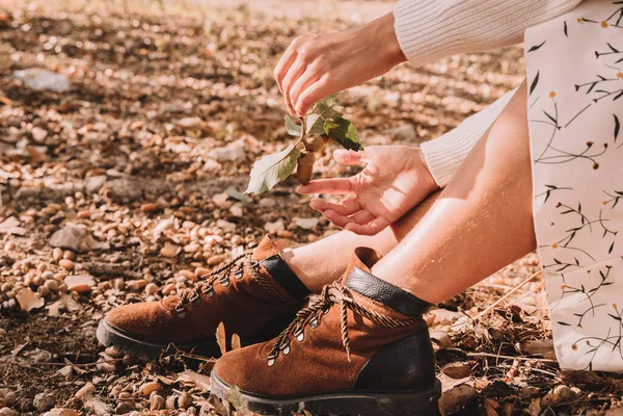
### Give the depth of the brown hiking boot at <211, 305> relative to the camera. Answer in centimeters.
Approximately 121.2 centimeters.

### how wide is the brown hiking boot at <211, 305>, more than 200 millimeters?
No.

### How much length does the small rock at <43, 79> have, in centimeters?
Approximately 11.7 centimeters.

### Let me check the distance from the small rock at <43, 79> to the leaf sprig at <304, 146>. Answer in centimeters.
Approximately 111.0 centimeters.

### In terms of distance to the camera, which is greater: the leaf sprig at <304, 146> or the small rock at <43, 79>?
The small rock.

